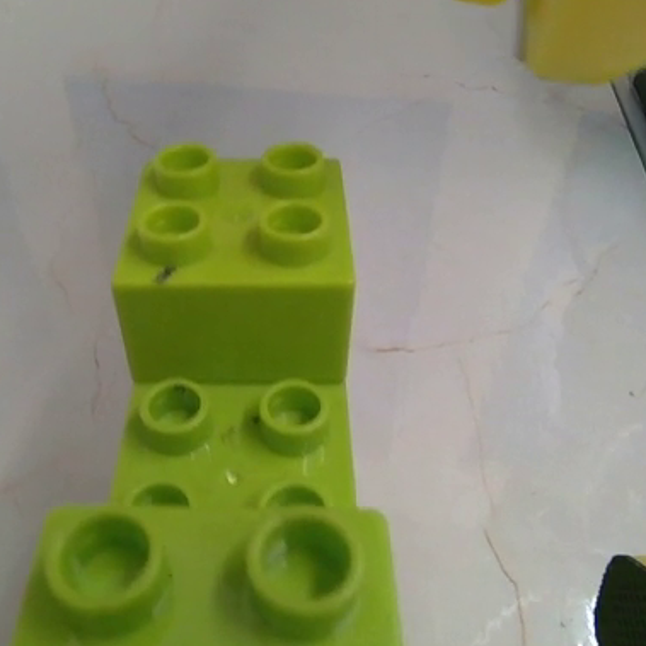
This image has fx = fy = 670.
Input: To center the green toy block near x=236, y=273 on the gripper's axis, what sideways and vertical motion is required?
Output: 5 mm left; 38 mm up
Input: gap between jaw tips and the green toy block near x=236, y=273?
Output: 45 mm
